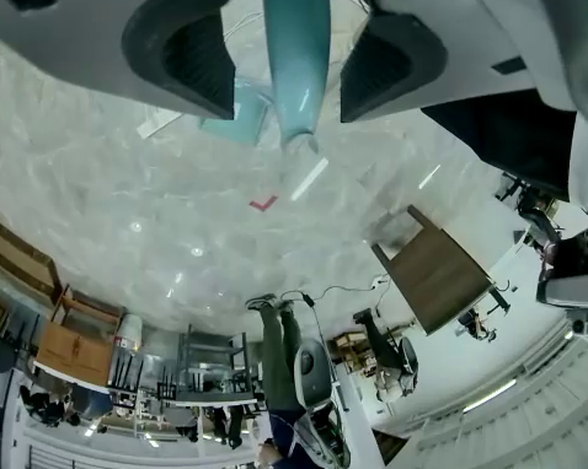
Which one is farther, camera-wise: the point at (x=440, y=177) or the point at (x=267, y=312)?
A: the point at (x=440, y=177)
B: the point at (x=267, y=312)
B
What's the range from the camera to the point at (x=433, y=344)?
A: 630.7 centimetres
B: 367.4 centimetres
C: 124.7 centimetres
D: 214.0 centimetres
B
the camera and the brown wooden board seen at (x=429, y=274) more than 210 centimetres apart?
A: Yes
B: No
B
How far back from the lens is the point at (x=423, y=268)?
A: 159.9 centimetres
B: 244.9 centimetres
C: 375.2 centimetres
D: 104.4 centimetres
D
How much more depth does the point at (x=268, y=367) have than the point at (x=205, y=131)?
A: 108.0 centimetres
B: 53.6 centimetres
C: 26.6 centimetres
B
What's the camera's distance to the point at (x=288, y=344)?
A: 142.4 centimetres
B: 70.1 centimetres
A
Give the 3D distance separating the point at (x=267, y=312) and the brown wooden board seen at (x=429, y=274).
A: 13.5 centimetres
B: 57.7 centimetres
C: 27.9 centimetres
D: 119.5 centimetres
D
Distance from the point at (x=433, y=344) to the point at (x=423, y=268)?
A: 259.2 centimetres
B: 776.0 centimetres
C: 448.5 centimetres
C
